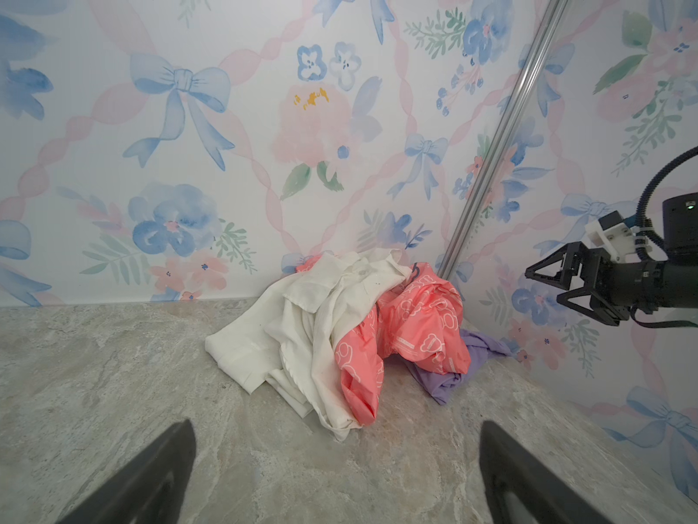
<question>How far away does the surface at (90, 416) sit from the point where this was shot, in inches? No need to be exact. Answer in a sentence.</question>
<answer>The range from the camera to the surface at (90, 416) is 13 in.</answer>
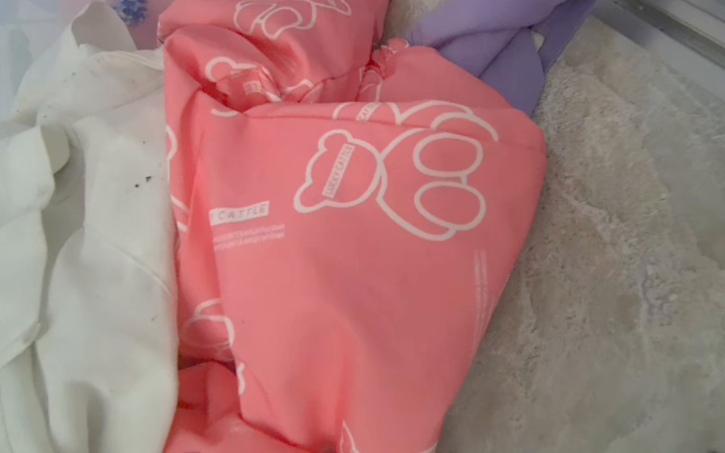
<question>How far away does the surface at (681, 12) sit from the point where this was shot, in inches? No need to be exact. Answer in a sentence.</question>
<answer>The range from the camera to the surface at (681, 12) is 9 in.</answer>
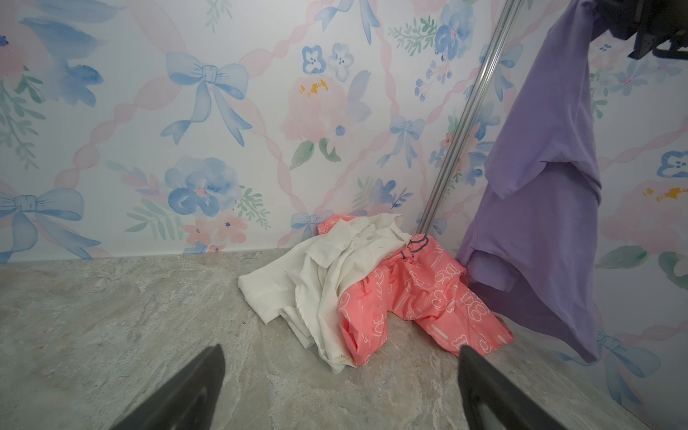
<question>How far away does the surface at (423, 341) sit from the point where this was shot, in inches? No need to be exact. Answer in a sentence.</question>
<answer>The range from the camera to the surface at (423, 341) is 20 in.</answer>
